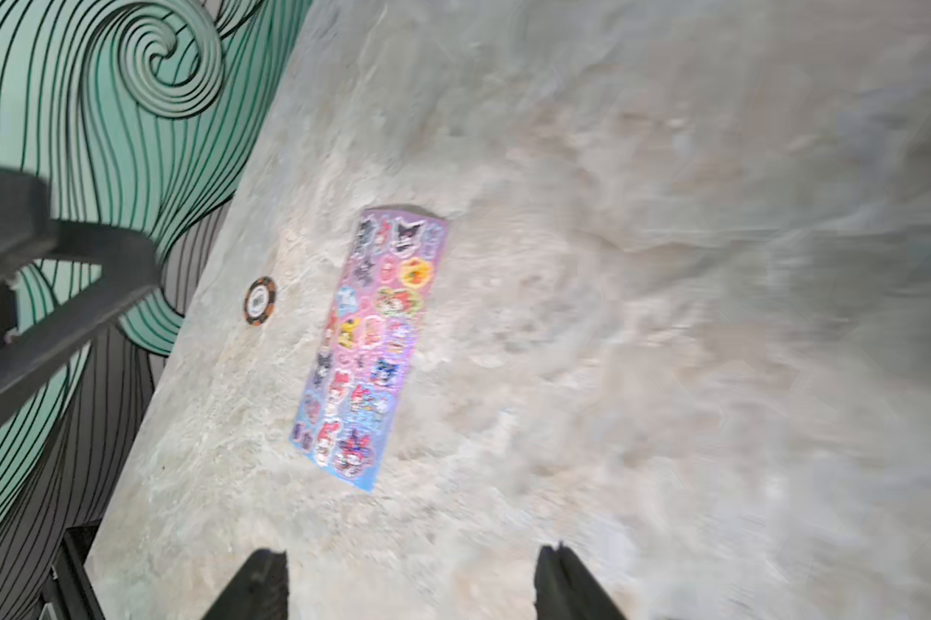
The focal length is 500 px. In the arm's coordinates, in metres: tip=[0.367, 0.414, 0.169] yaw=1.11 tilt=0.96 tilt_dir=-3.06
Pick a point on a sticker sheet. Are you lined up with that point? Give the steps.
Sticker sheet: pixel (395, 252)
Where the gripper would land if it went straight down: (622, 515)
Offset right in the image: about -0.127 m
Offset up in the image: about 0.147 m
Image right, in the arm's axes = (cos(yaw), sin(yaw)) = (cos(1.11), sin(1.11)) = (0.445, 0.896)
Image up, in the arm's axes = (-sin(yaw), cos(yaw)) = (-0.896, 0.445)
Move = offset right * image right + offset up * image up = -0.127 * (0.445, 0.896) + 0.147 * (-0.896, 0.445) = (-0.188, -0.048) m
Target = tip + move = (0.367, 0.414) + (-0.188, -0.048) = (0.179, 0.366) m
Length of the move = sqrt((-0.188)^2 + (-0.048)^2) = 0.194 m
Lined up (within 0.02 m)? 0.194 >= 0.02, so no
